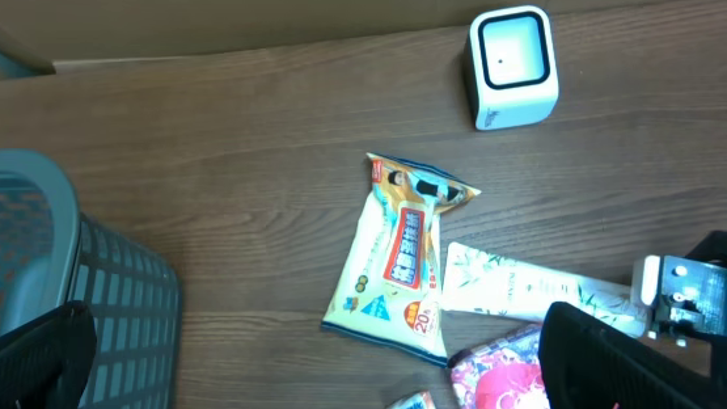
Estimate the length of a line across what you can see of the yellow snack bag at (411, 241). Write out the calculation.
Physical size ≈ 20.8 cm
Edges: (384, 344), (432, 167)
Apparent size = √((432 − 384)² + (344 − 167)²) = 183 px
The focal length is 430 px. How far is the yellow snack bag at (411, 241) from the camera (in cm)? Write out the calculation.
Distance = focal length × physical size ÷ apparent size = 430 × 20.8 ÷ 183 = 48.9 cm
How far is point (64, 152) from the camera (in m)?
0.649
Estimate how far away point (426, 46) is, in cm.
60.0
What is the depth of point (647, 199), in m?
0.484
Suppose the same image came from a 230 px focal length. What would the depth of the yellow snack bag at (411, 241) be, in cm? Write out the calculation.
Distance = focal length × physical size ÷ apparent size = 230 × 20.8 ÷ 183 = 26.1 cm
